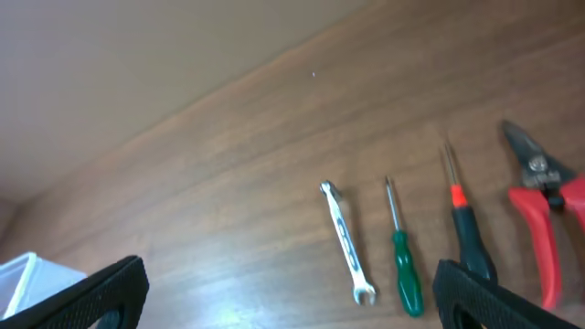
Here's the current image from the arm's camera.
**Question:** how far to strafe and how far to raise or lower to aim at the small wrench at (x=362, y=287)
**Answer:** Correction is 6.7 cm right and 14.8 cm down.

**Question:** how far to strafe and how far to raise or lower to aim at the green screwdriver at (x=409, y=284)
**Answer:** Correction is 10.0 cm right and 12.5 cm down.

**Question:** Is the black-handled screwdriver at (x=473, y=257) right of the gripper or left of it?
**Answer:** Looks like right.

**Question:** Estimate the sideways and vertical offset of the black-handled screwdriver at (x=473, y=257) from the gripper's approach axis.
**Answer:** You'd move 14.6 cm right and 9.4 cm down.

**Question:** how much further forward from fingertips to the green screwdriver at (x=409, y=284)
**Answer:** 11.3 cm more.

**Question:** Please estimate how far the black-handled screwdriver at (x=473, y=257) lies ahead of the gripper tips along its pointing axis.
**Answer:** 11.1 cm from the fingertips.

